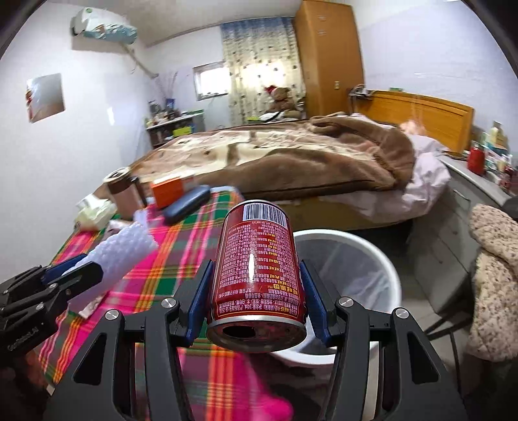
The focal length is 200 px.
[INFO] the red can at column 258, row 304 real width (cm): 4.2
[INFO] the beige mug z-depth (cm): 45.3
